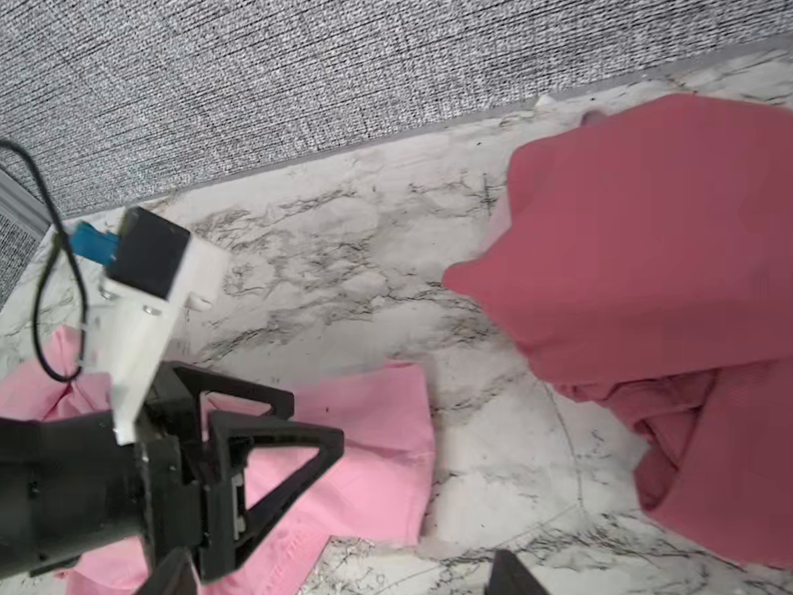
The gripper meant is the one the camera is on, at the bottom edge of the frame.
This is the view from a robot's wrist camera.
* **the cloth at pixel (694, 284) left-right relation to gripper:** right
* **forward reach from the jaw tips to the cloth at pixel (694, 284) (mm):** 139
